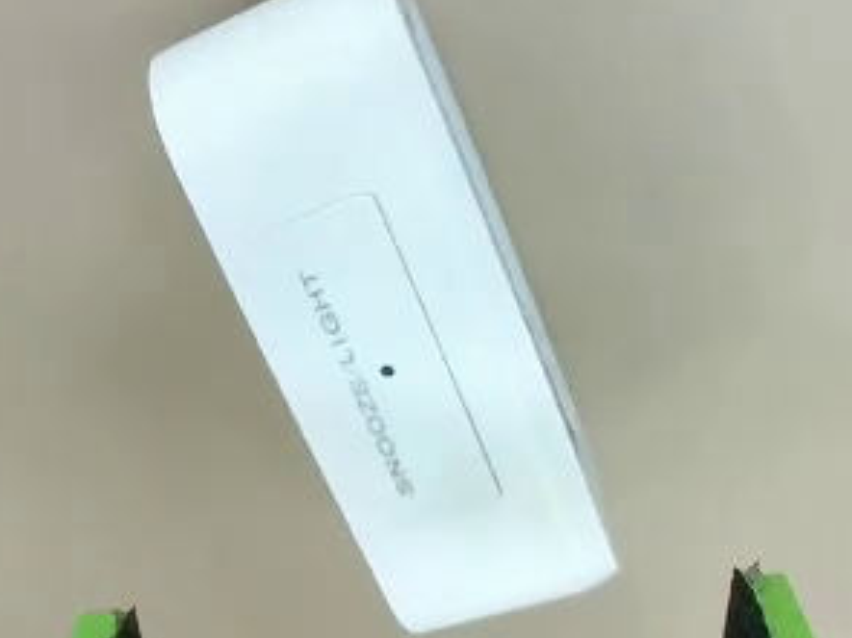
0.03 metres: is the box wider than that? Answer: Yes
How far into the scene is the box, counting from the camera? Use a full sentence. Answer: From the lens, the box is about 0.186 metres away.
